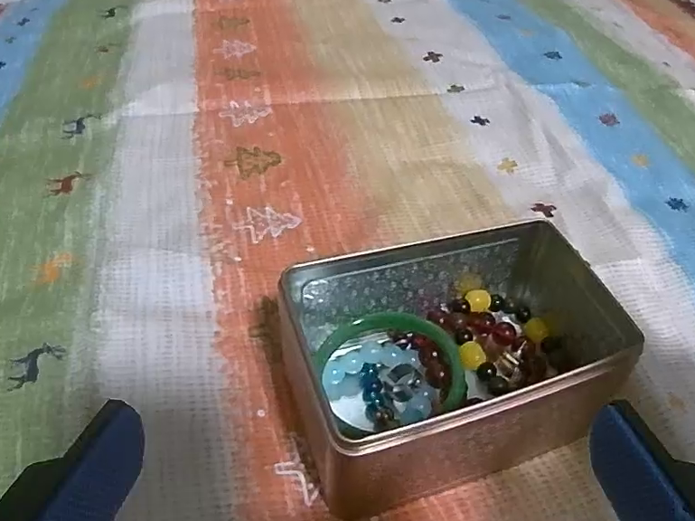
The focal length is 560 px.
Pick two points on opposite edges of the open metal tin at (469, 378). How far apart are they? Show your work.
Real span ≈ 11.3 cm
Edges: (442, 239), (488, 475)
Span in the image = sqrt((488 - 442)^2 + (475 - 239)^2) = 240 px
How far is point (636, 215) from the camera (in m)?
0.382
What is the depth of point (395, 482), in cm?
20.8
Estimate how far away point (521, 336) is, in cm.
29.6
